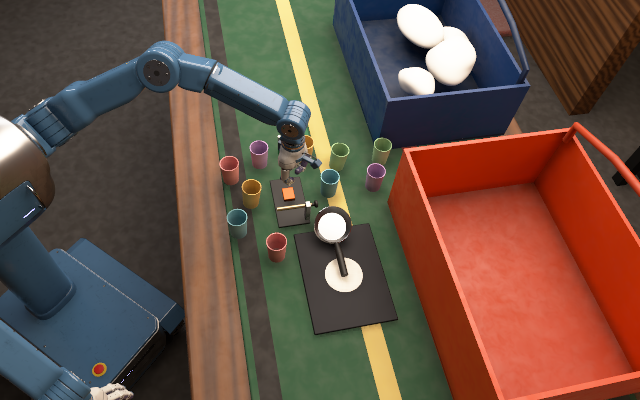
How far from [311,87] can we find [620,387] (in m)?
1.341

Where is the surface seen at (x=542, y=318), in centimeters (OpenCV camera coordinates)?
(63.0, 33.6, 148.4)

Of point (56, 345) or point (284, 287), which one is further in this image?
point (56, 345)

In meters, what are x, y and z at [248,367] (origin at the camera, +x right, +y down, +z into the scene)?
(-0.187, 0.437, 1.367)

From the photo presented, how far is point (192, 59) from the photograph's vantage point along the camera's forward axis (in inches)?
45.88

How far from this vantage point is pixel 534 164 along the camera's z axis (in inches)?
65.31

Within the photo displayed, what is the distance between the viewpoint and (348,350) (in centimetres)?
140.9

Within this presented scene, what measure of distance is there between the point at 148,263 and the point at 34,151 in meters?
1.248

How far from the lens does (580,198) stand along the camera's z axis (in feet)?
5.023

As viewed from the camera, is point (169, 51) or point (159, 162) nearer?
point (169, 51)

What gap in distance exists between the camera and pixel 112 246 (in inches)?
93.74

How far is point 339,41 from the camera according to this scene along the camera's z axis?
2.090m

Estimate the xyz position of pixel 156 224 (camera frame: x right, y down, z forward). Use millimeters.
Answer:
(-768, 115, 2459)

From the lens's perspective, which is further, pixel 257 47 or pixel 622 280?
pixel 257 47

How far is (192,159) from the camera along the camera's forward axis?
174.9 cm

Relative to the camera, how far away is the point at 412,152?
1.464 m

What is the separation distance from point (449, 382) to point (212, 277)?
0.712m

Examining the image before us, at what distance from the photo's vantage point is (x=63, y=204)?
248.7 cm

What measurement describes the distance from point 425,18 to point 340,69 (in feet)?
1.200

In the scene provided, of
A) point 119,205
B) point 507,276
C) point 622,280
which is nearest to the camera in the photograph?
point 622,280

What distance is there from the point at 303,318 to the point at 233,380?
0.803 ft

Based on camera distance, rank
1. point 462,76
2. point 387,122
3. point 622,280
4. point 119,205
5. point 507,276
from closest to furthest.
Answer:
point 622,280 < point 507,276 < point 387,122 < point 462,76 < point 119,205

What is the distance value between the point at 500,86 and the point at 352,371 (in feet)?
3.263
